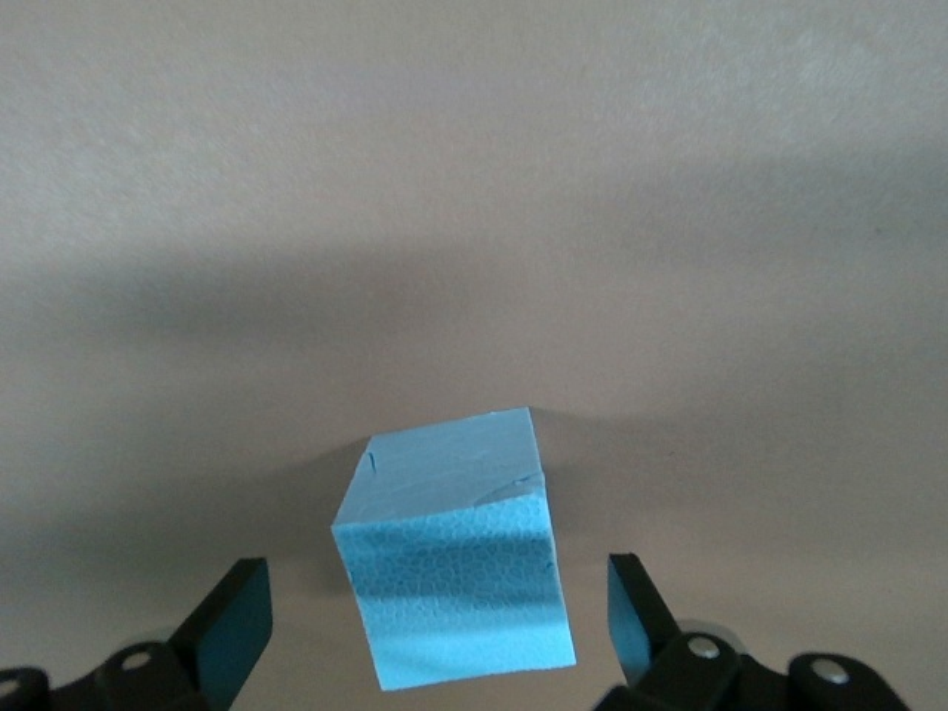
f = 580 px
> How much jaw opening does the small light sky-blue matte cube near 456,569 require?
about 5.7 centimetres
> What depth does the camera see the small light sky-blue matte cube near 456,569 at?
about 15.5 centimetres
